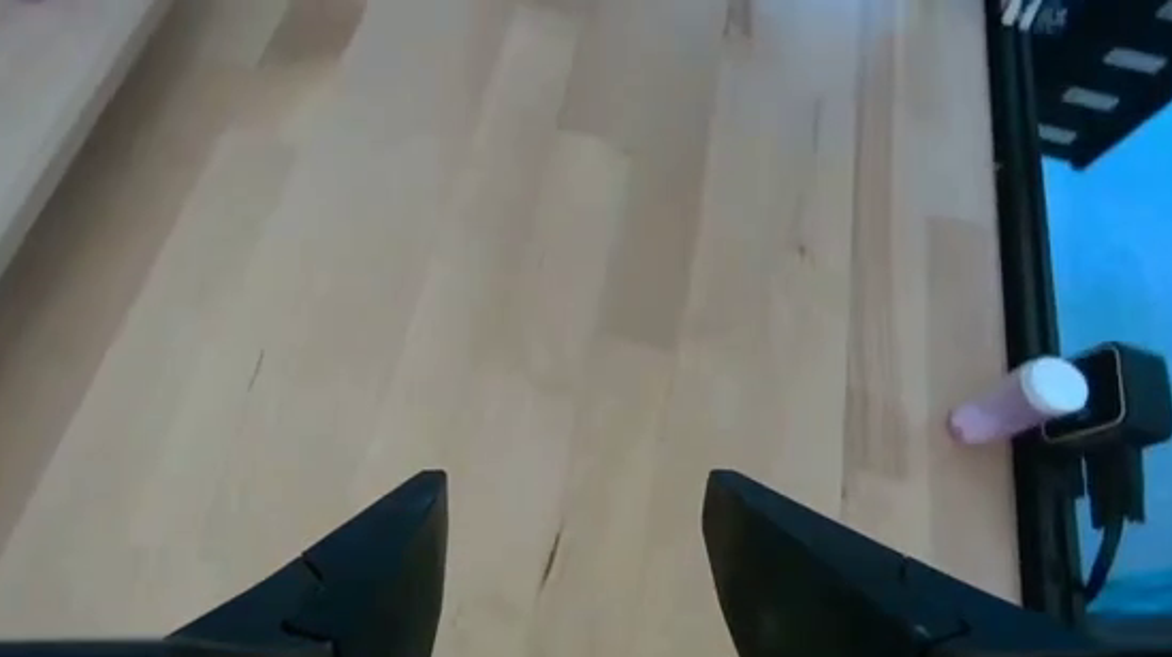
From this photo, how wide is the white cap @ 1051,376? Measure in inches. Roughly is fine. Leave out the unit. 1
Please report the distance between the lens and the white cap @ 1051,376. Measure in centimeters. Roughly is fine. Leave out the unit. 32
